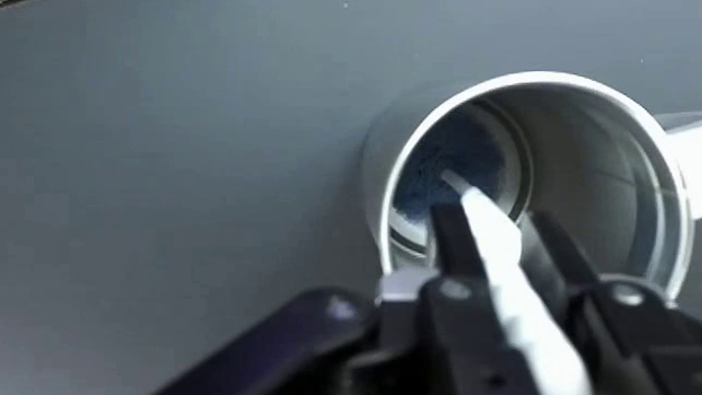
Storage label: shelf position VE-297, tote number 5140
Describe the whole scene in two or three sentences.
A round, metallic-looking cup or mug sits on a plain grey surface, with something dark blue at the bottom of its inside. Dark gripper parts at the lower edge hold a slim white object whose tip points into the cup. A white piece is partly visible beside the cup at the right edge.
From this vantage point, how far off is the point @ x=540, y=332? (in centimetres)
13.1
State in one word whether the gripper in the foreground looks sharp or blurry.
Blurry
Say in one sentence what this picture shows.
A dark gripper holds a slim white object with its tip inside a silvery cup on a grey surface.
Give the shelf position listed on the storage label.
The shelf position is VE-297.
